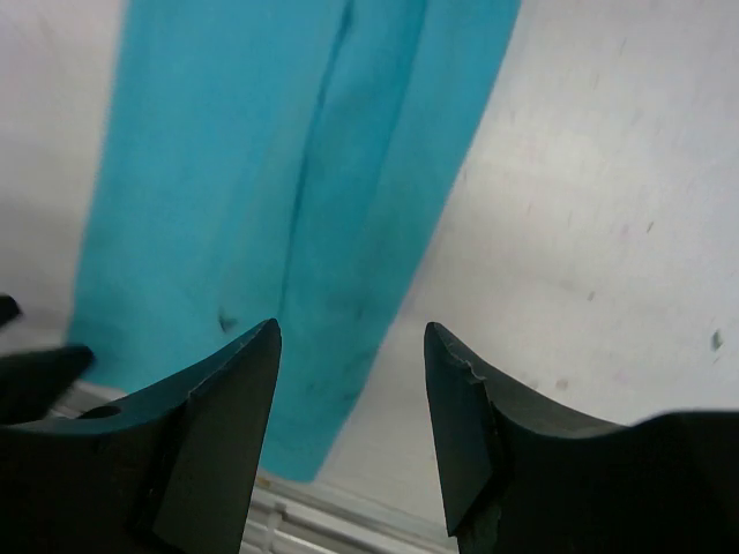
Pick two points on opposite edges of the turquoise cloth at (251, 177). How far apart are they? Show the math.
Real span ≈ 18.3 cm
Opposite edges: (110, 120), (424, 248)
Apparent span = √((424 − 110)² + (248 − 120)²) = 339 px
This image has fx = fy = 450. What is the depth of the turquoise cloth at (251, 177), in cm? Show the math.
Distance = focal length × real span ÷ apparent span = 450 × 18.3 ÷ 339 = 24.3 cm
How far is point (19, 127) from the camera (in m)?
0.252
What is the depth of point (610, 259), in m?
0.215
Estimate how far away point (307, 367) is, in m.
0.252
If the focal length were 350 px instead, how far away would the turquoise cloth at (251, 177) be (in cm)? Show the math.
Distance = focal length × real span ÷ apparent span = 350 × 18.3 ÷ 339 = 18.9 cm
